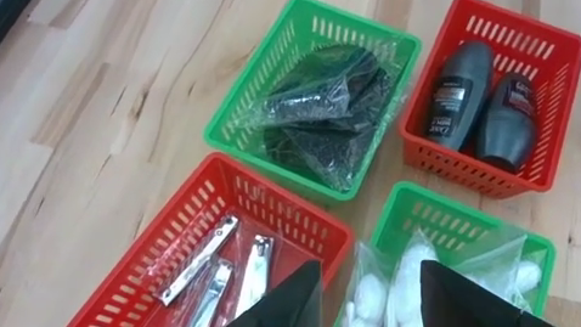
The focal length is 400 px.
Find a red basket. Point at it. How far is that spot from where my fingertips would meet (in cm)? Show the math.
Where the fingertips would meet: at (376, 278), depth: about 11.0 cm
Red basket: at (539, 51), depth: about 33.9 cm
Forward = object depth - fingertip depth = 33.9 - 11.0 = 22.9 cm
Right of the fingertips: about 16.2 cm
Down from the fingertips: about -15.6 cm
Straight-line distance = sqrt(forward^2 + right^2 + down^2) = sqrt(22.9^2 + 16.2^2 + (-15.6)^2) = 32.1 cm
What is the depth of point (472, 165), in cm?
28.1
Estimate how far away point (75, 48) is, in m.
0.358
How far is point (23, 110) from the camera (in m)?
0.333
